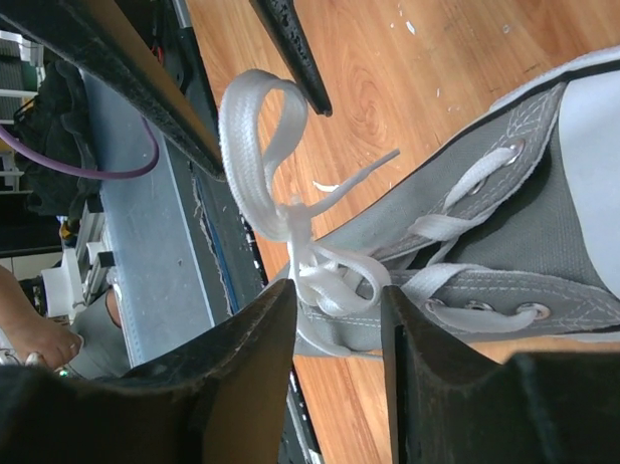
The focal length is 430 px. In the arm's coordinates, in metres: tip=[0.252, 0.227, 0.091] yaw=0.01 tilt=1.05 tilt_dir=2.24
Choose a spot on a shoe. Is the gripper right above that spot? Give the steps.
Shoe: pixel (585, 223)
Spot straight below the gripper: (353, 287)
Gap right in the picture ≈ 0.069 m
Gap up in the picture ≈ 0.025 m
Picture right, in the arm's axes = (cos(yaw), sin(yaw)) = (cos(0.01), sin(0.01)) = (1.000, 0.010)
Picture up, in the arm's axes = (-sin(yaw), cos(yaw)) = (-0.010, 1.000)
Move = gap right * picture right + gap up * picture up = 0.069 * (1.000, 0.010) + 0.025 * (-0.010, 1.000) = (0.069, 0.026) m
Goal = tip + move = (0.252, 0.227) + (0.069, 0.026) = (0.321, 0.253) m
Length of the move = sqrt(0.069^2 + 0.026^2) = 0.074 m
Lined up (within 0.02 m)? 0.074 >= 0.02, so no
